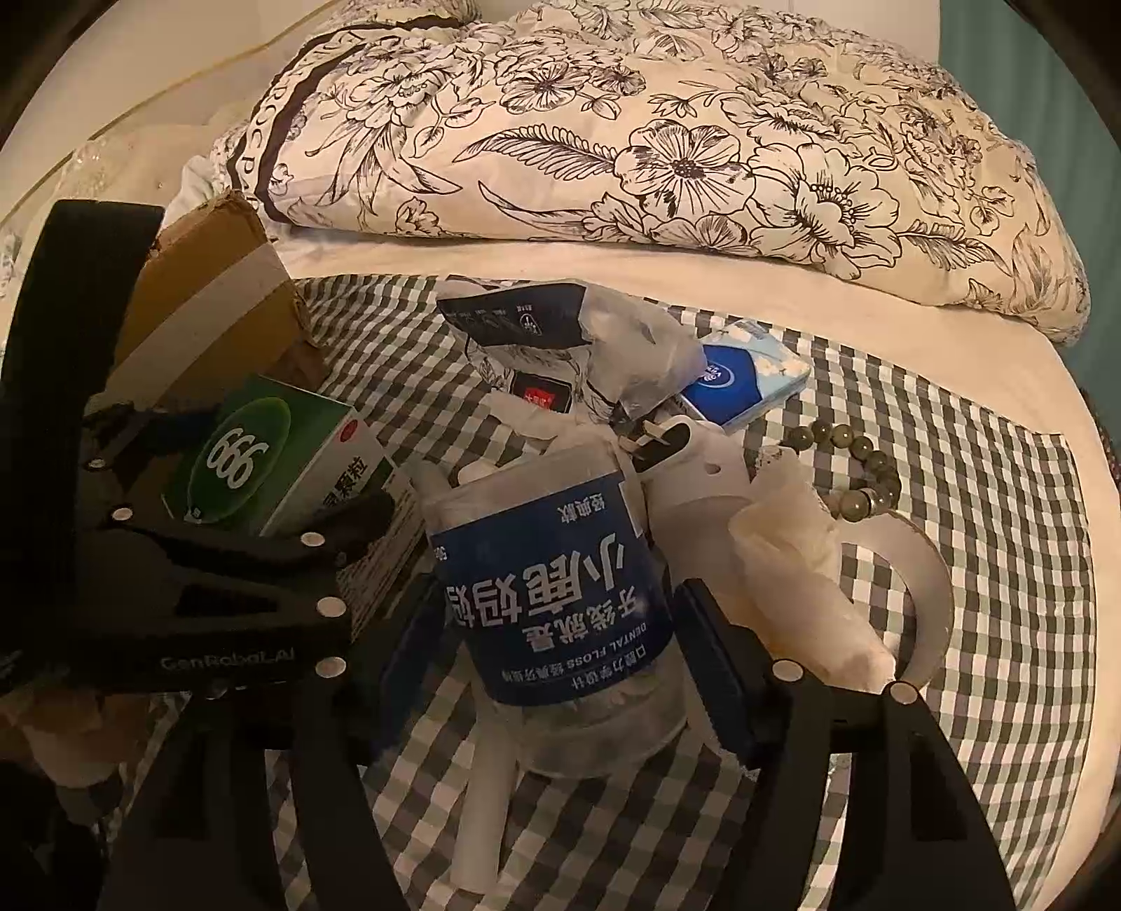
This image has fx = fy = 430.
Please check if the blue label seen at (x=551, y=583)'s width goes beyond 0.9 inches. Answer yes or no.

Yes

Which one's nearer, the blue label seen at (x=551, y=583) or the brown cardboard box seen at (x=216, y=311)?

The blue label

